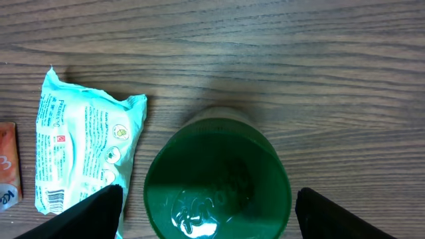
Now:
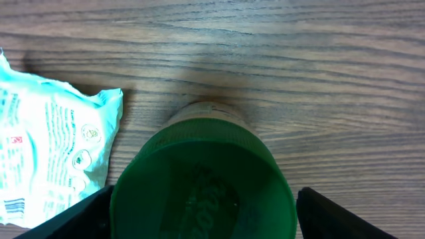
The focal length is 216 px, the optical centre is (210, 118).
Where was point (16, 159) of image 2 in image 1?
[59, 154]
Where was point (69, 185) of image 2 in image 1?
[101, 178]
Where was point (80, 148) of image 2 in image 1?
[111, 145]
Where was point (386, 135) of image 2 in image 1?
[383, 132]
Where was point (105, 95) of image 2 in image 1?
[133, 99]
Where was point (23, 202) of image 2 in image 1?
[63, 193]
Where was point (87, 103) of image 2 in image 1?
[119, 107]
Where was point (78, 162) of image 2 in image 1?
[110, 157]
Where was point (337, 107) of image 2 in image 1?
[335, 107]
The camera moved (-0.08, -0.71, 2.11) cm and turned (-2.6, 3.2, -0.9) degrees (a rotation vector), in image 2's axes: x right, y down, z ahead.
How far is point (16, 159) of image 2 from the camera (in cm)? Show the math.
Same point in image 1: (59, 154)
Lens distortion: small
Without the rotation = (59, 154) rotated by (2.6, -3.2, 0.9) degrees = (41, 143)
Parallax in x = 41 − 16 = 25 px
Pixels from centre = 41 − 210 = -169 px
Depth = (focal length × move right − pixels from centre × move ahead) ÷ parallax = (216 × (-0.08) − (-169) × 2.11) ÷ 25 = (-17.28 − (-356.59)) ÷ 25 = 339.31 ÷ 25 = 13.6 cm
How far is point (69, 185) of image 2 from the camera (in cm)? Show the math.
Same point in image 1: (101, 178)
Lens distortion: small
Without the rotation = (101, 178) rotated by (2.6, -3.2, 0.9) degrees = (86, 167)
Parallax in y = 167 − 185 = -18 px
Pixels from centre = 167 − 118 = 49 px
Depth = (focal length × move down − pixels from centre × move ahead) ÷ parallax = (216 × (-0.71) − 49 × 2.11) ÷ (-18) = (-153.36 − 103.39) ÷ (-18) = -256.75 ÷ (-18) = 14.3 cm
